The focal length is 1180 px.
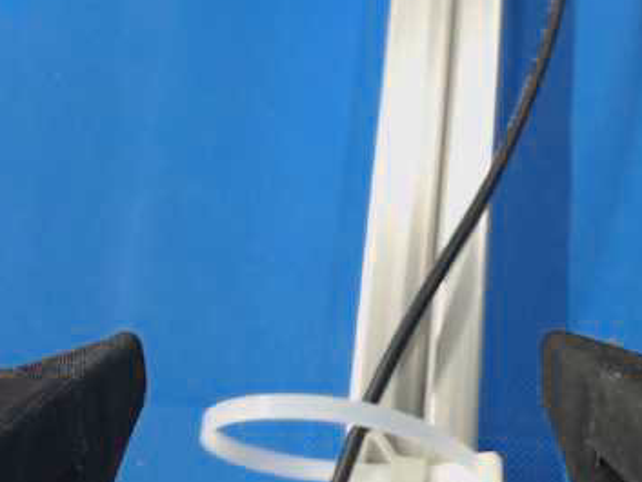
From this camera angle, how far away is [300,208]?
0.320 metres

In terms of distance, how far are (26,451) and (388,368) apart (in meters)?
0.163

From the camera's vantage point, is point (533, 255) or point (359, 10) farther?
point (359, 10)

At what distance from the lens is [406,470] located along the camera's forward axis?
248mm

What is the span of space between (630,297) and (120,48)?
0.161 meters

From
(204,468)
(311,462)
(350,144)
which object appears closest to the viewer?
(311,462)

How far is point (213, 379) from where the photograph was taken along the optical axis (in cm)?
29.9

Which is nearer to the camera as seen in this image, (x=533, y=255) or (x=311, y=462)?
(x=311, y=462)

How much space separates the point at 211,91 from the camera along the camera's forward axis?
0.339 metres

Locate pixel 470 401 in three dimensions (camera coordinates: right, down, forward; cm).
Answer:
(3.3, 3.6, 26.3)

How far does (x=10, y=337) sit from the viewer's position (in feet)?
1.013

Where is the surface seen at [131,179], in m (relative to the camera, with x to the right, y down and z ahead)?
(-0.052, -0.017, 0.328)

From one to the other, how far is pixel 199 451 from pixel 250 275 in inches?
1.95

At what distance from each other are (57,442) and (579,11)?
10.25 inches

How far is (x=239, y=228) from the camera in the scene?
1.046ft

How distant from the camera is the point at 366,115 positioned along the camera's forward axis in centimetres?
33.2

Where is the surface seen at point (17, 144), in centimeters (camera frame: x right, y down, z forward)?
(-8.5, -2.7, 33.6)

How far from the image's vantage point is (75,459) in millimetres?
128

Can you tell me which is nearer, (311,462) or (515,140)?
(311,462)

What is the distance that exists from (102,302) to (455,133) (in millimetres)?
102

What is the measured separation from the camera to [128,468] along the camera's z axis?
0.949ft

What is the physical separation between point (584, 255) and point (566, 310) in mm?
17

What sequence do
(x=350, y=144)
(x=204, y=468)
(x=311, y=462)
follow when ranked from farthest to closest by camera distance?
1. (x=350, y=144)
2. (x=204, y=468)
3. (x=311, y=462)
